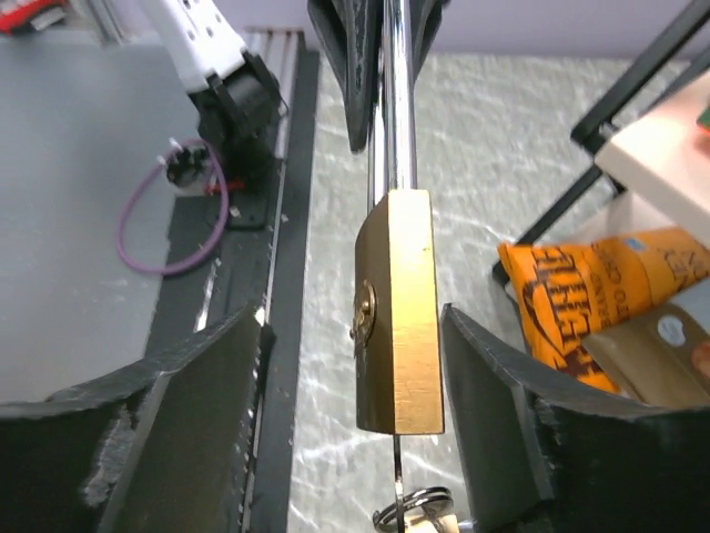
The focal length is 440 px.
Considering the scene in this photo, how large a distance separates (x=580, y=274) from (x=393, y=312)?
0.40 m

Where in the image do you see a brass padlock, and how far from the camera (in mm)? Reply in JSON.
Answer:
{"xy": [402, 311], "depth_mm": 85}

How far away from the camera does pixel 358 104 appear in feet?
0.46

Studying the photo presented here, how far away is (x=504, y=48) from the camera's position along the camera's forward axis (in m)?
0.73

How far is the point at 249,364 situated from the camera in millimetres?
140

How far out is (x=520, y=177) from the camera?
579 mm

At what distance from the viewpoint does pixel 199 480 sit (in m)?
0.10

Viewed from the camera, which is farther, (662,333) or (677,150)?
(662,333)

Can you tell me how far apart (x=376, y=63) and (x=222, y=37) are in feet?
1.17

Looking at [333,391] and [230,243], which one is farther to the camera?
[230,243]

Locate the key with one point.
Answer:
[397,466]

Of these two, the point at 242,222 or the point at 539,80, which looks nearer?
the point at 242,222

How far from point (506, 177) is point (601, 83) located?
10.75 inches

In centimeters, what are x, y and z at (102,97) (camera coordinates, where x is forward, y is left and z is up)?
(62.7, 37.8, 24.2)

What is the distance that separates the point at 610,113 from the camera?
302 millimetres

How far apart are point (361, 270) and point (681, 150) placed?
0.955 ft

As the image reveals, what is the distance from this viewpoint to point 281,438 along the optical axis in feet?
1.36

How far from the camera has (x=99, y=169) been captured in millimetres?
559

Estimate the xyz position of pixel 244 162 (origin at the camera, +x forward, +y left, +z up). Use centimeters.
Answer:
(52.6, 14.3, 12.3)
